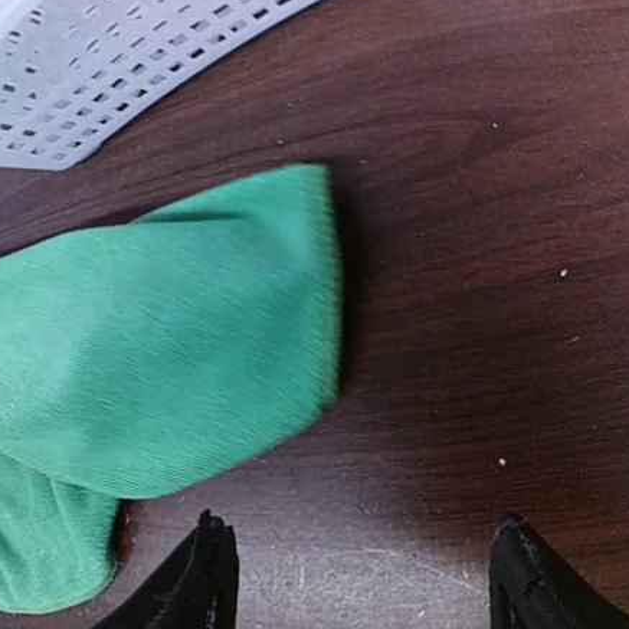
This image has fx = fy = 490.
Which edge of the photo, right or left, is the green towel @ (97, 369) farther from?
right
Is the strip of image to the left of the green towel @ (97, 369) wider than the strip to its right?
no
